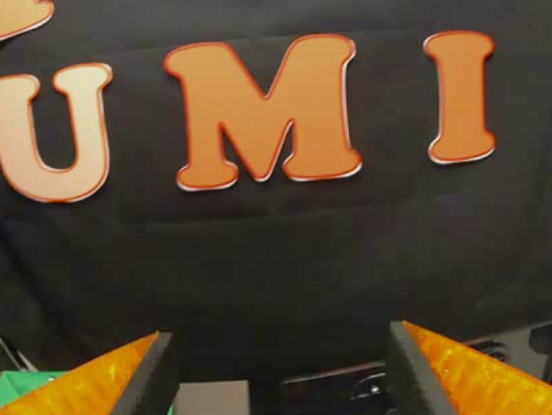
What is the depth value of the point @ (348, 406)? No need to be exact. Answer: The depth is 52 centimeters.
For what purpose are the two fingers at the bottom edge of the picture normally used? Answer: Grasping and holding objects
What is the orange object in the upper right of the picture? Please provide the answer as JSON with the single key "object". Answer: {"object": "letter I"}
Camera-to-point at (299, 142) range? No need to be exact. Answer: The depth is 93 centimeters.
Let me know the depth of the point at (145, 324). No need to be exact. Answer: 105 centimeters.
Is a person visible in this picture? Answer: No, none is visible.
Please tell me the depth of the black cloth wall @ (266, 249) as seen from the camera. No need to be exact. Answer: 98 centimeters, roughly.
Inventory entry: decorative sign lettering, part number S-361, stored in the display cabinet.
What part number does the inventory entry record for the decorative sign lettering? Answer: The recorded part number is S-361.
